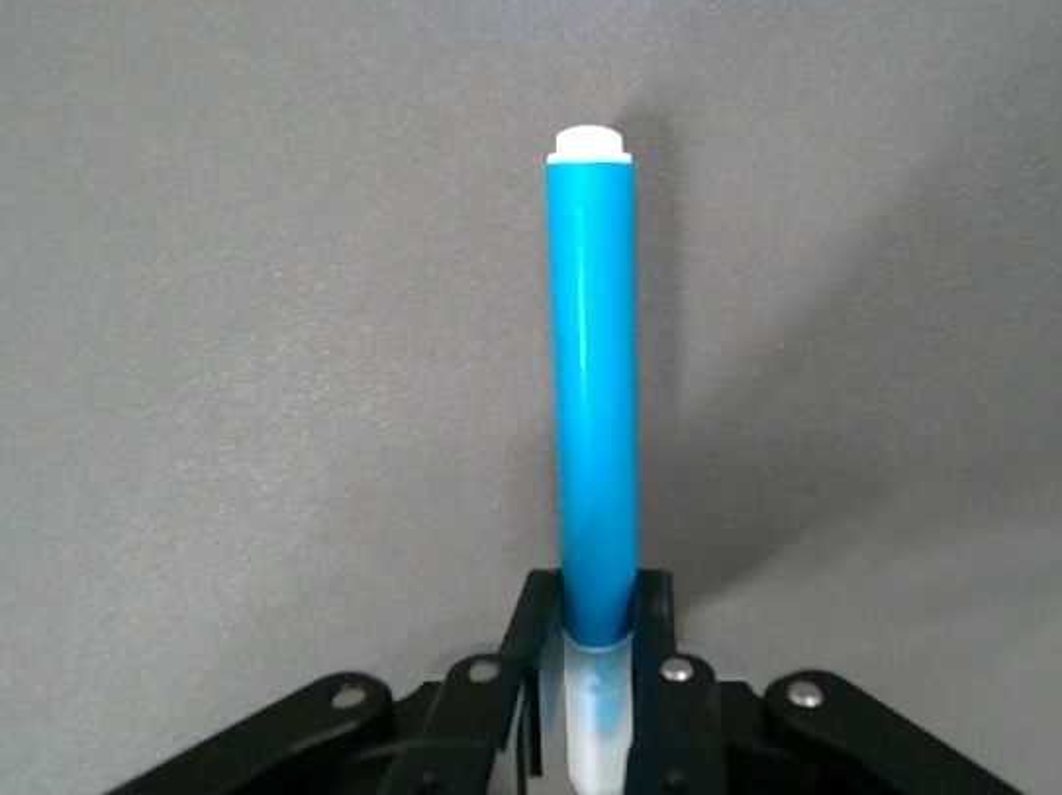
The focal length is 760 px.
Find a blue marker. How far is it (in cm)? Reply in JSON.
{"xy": [590, 169], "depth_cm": 12.7}
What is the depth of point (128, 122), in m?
0.151
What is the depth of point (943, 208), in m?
0.155
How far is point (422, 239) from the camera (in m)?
0.156
